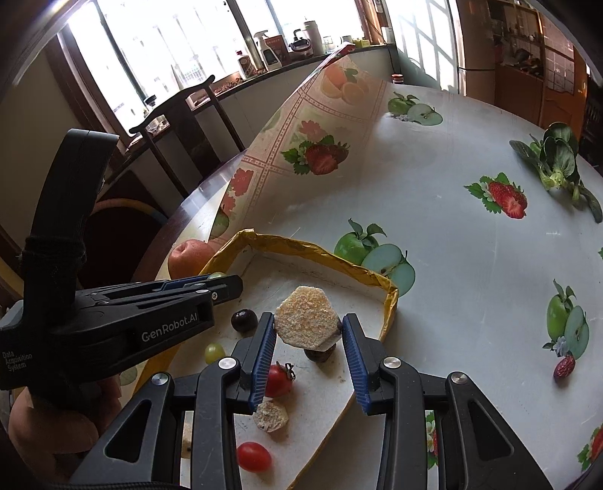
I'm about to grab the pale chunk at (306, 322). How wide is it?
Around 1.3 inches
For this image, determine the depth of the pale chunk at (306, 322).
Around 4.7 inches
